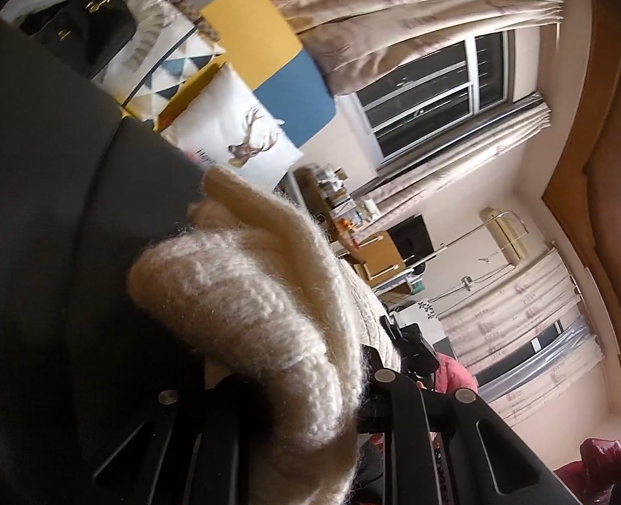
Which of the cream knit sweater seen at (258, 309) and the spot at pixel (235, 139) is at the greater distance from the camera?
A) the spot at pixel (235, 139)
B) the cream knit sweater seen at (258, 309)
-> A)
What distance separates the spot at pixel (283, 306) from the camera?
A) 782 mm
B) 367 mm
C) 173 mm
D) 81 mm
-> D)
is the camera less than 500 mm away from the spot at pixel (128, 135)
A) Yes
B) No
-> A)
Find how much deeper the spot at pixel (433, 269) is than the spot at pixel (167, 132) in this image.
A) 4976 mm
B) 2350 mm
-> B)
The spot at pixel (284, 254): more than 40 mm from the lens or not?
A) No
B) Yes
-> B)
From where this photo was taken, how far away is the spot at pixel (298, 336)?
A) 116 mm
B) 280 mm
C) 181 mm
D) 75 mm
-> D)
how far between the cream knit sweater seen at (258, 309) and the spot at pixel (128, 135)
A) 195 mm
B) 366 mm
-> B)
